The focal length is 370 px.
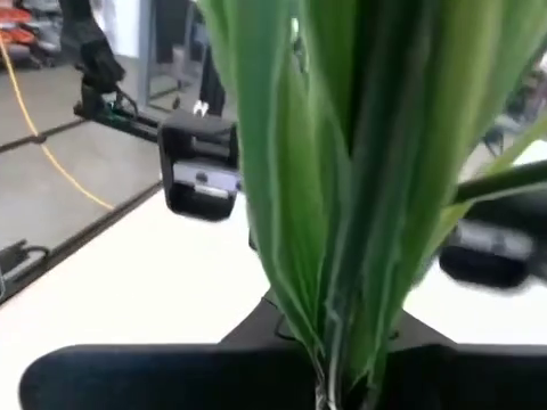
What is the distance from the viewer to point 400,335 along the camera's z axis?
60 mm

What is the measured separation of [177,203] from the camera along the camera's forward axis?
0.179 meters

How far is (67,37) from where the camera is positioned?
0.689 meters

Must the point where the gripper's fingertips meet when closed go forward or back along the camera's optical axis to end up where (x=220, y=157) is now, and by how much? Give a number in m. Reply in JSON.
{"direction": "forward", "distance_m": 0.059}

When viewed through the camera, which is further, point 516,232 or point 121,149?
point 121,149

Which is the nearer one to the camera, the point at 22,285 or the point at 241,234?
the point at 22,285

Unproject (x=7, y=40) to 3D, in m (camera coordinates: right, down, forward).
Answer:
(-2.175, -1.346, 3.041)

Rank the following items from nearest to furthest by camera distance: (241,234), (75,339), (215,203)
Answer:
1. (215,203)
2. (75,339)
3. (241,234)

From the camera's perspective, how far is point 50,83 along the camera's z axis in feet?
10.052

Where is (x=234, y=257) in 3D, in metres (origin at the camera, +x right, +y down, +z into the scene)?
(-0.050, 0.068, 0.477)

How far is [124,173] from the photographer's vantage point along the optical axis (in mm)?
2163

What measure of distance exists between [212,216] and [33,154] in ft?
7.748

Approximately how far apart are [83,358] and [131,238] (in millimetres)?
461

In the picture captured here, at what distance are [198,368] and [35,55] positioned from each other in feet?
13.249

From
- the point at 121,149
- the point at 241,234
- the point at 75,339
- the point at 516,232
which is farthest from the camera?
the point at 121,149

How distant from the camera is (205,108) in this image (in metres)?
0.642

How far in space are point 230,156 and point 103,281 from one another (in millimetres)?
300

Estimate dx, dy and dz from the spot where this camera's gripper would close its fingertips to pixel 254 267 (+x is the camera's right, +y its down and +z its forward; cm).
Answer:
(-3.7, 6.0, 36.2)

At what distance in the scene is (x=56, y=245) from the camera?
42.4cm

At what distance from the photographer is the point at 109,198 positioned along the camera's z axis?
75.94 inches

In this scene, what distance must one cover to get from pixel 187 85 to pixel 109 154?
1155 millimetres

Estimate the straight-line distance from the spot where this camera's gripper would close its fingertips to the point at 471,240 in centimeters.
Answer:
7.9

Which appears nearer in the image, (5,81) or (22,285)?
(22,285)

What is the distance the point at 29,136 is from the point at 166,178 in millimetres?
2592

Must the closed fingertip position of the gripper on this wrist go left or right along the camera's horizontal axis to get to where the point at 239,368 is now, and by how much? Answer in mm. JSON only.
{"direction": "left", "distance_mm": 16}

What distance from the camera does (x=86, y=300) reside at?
373 mm

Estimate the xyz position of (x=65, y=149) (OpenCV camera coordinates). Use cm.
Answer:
(-125.7, -33.4, 224.5)
